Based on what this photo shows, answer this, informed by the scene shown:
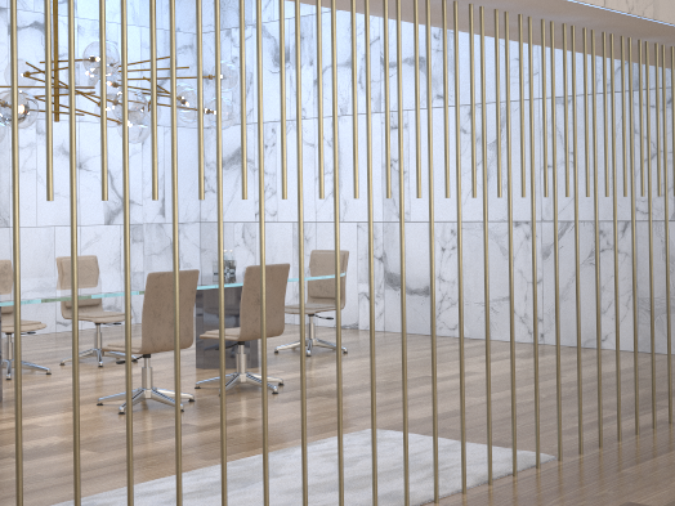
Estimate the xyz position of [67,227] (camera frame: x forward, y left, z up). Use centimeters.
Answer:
(1333, 320, 30)

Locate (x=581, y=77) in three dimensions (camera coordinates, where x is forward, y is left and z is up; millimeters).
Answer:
(11506, -2404, 1740)

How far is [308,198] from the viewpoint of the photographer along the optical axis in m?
13.8

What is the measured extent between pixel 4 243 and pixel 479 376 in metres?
5.84

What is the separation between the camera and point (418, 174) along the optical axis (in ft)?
18.0

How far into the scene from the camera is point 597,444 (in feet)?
23.0

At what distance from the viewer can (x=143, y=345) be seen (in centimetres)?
795

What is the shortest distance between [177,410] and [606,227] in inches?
309

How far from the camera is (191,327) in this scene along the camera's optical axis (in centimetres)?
829

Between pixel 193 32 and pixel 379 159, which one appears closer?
pixel 379 159

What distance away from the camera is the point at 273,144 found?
46.4 feet

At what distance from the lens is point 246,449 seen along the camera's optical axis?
22.3 feet

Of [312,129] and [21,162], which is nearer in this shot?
[21,162]

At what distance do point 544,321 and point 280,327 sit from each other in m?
3.83

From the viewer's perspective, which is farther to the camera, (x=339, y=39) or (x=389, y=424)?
(x=339, y=39)

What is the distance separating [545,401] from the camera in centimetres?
852

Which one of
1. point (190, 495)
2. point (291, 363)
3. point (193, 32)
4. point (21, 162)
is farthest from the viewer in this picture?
point (193, 32)

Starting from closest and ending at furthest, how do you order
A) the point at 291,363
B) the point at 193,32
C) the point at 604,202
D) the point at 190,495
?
the point at 190,495 < the point at 291,363 < the point at 604,202 < the point at 193,32

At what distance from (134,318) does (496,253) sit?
4698 mm

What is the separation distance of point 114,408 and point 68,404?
40cm

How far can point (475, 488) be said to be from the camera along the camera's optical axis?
5.92m

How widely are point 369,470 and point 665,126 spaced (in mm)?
3095

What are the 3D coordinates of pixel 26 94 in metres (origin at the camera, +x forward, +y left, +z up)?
(8.00, 2.23, 1.14)
